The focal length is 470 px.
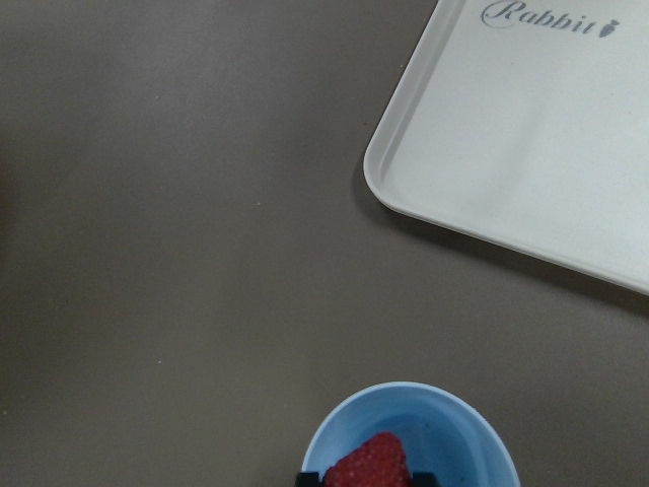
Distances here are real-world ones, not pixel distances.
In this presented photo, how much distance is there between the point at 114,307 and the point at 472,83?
0.913 ft

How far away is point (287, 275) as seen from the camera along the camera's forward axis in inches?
11.41

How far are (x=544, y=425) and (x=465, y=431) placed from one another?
71 millimetres

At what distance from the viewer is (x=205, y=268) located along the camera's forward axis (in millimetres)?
302

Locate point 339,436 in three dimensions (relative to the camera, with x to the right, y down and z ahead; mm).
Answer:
(5, 79, 191)

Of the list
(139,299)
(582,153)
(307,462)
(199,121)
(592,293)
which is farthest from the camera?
(199,121)

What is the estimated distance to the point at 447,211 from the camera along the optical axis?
28.4cm

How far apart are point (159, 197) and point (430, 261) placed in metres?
0.191

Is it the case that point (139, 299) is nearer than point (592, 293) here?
No

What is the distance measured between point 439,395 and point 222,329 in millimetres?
152

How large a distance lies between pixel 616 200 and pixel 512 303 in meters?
0.086

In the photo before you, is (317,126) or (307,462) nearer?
(307,462)

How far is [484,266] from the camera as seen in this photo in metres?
0.270

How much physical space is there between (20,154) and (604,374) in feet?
1.400

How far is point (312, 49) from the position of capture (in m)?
0.352

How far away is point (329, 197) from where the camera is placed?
0.999ft

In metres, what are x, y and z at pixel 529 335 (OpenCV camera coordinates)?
(0.109, 0.050, 0.251)

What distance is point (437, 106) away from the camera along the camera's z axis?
31.3cm

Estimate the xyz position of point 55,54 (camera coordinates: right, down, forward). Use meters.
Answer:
(-0.234, -0.163, 0.404)

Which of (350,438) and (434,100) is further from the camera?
(434,100)

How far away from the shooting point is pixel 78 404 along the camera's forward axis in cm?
28.4

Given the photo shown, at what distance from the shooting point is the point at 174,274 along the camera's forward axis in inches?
11.99

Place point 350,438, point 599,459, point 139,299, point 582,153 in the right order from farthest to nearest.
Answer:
point 139,299 > point 582,153 > point 599,459 > point 350,438
